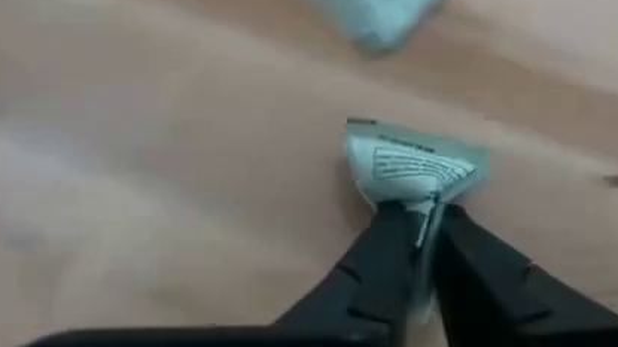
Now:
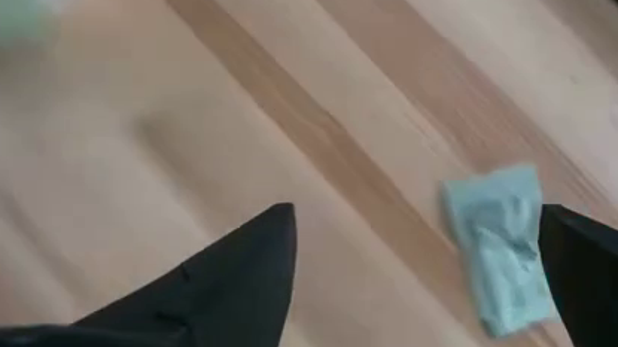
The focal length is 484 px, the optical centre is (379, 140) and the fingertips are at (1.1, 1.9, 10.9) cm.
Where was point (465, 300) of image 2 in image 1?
[316, 29]
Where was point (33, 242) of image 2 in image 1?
out of view
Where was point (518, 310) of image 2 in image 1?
out of view
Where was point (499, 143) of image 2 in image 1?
out of view
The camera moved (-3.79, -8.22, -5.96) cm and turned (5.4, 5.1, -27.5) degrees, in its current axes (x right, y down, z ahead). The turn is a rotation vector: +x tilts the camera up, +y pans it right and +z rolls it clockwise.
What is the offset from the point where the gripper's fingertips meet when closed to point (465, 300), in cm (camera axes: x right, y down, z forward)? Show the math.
Match in image 1: (316, 29)
Lens distortion: small
With the camera's turn undone = (316, 29) rotated by (-5.4, -5.1, 27.5) degrees = (322, 47)
Disparity in y = 47 - 300 = -253 px
Pixels from centre = 47 - 140 = -93 px
Depth = (focal length * move down - pixels from centre * move ahead) / disparity = (484 * (-8.22) - (-93) * (-5.96)) / (-253) = (-3978.48 - 554.28) / (-253) = -4532.76 / (-253) = 17.9 cm
Right of the camera = (x - centre x) * depth / focal length = (465 - 379) * 17.9 / 484 = 3.2 cm
Down from the camera = (y - centre y) * depth / focal length = (300 - 140) * 17.9 / 484 = 5.9 cm
From the fingertips = (right, down, depth) - fingertips = (3.2, 5.9, 17.9) - (1.1, 1.9, 10.9) = (2.1, 4.0, 7.0) cm
Between the fingers? no
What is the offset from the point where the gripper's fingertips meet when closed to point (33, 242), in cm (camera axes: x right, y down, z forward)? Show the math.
Match in image 1: out of view, so can't triangulate
Estimated depth ≈ 16.2 cm
Right of the camera ≈ -11.8 cm
Down from the camera ≈ 3.4 cm
From the fingertips = (right, down, depth) - fingertips = (-11.8, 3.4, 16.2) - (1.1, 1.9, 10.9) = (-12.9, 1.5, 5.3) cm
Between the fingers? no
